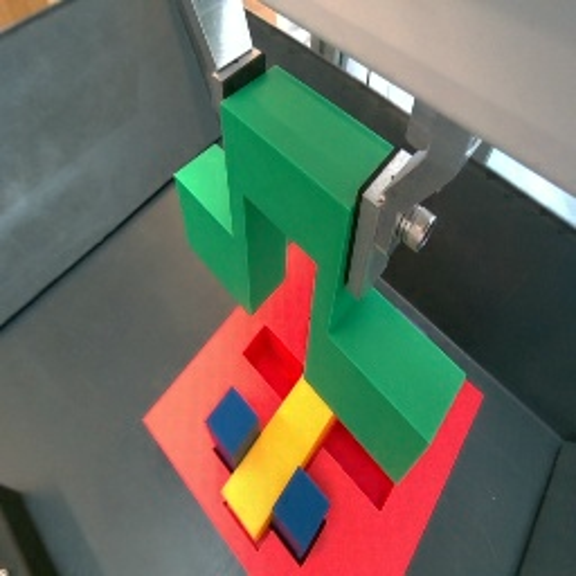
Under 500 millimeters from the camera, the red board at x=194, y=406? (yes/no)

Yes.

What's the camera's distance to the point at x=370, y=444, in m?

Approximately 0.166 meters.

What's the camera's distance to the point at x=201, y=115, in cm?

Approximately 53.7 centimeters.

